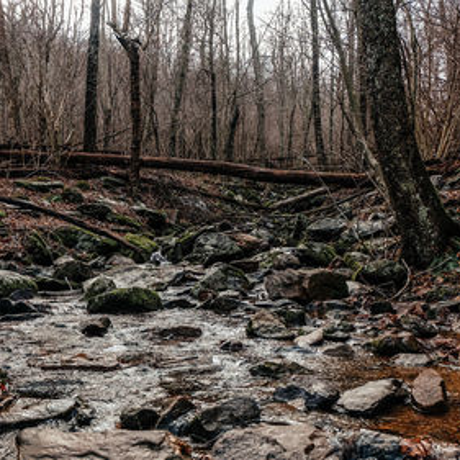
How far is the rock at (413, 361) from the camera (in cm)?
369.7
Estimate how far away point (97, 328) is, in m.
4.914
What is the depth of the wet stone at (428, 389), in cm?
287.9
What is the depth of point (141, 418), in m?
2.701
